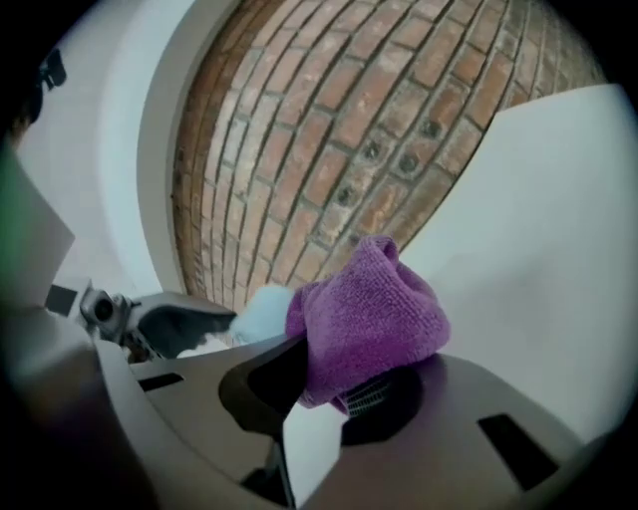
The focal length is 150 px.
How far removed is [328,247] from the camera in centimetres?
32.6

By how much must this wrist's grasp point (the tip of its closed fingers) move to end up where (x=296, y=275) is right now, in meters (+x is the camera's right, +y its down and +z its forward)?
(-0.062, -0.007, 0.282)

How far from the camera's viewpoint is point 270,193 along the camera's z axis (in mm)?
302

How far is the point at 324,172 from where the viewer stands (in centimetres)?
25.6

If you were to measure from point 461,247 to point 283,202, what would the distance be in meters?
0.320

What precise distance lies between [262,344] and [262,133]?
0.360 meters

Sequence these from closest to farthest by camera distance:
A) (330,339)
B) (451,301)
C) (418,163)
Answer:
(330,339) < (451,301) < (418,163)

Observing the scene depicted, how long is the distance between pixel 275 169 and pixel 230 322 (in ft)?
0.939

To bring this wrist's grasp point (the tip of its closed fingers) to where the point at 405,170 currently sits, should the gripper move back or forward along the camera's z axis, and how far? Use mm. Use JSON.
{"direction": "forward", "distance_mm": 110}

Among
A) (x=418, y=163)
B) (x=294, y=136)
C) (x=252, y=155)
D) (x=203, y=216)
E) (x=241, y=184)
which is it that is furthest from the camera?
(x=203, y=216)

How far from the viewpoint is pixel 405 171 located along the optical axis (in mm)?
218

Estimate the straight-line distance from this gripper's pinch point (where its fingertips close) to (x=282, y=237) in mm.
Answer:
275

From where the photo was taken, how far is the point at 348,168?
0.242 meters

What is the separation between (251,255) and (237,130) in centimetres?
31.7

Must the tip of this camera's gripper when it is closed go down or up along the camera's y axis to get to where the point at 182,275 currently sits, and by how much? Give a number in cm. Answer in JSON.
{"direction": "down", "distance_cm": 3.9}

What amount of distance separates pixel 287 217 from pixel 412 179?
10.09 inches

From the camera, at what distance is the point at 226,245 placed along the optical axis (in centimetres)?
41.5

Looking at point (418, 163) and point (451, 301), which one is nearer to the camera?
point (451, 301)

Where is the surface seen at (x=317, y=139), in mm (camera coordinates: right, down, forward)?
(-10, -214, 231)

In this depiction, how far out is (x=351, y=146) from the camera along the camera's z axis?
22.3 centimetres

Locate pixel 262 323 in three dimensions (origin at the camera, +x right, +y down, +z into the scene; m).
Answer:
(-0.050, 0.055, 0.115)

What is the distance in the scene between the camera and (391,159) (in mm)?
215

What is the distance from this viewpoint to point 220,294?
565 millimetres

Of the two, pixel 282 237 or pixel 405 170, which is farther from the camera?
pixel 282 237

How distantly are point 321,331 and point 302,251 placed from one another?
274 mm

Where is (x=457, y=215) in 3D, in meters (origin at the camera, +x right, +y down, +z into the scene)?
(0.201, -0.063, 0.175)
